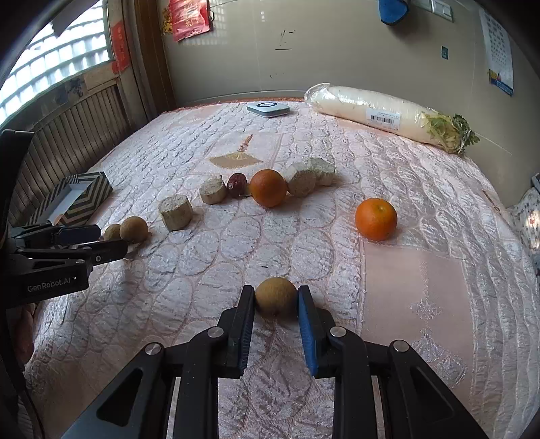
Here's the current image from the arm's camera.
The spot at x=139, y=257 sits 6.2 inches from the camera.
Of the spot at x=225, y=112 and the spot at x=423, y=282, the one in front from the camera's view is the spot at x=423, y=282.
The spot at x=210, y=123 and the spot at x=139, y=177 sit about 7.6 inches from each other.
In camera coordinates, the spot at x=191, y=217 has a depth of 7.1 inches.
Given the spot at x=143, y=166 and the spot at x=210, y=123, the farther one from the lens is the spot at x=210, y=123.
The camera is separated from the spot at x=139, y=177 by 9.9 inches.
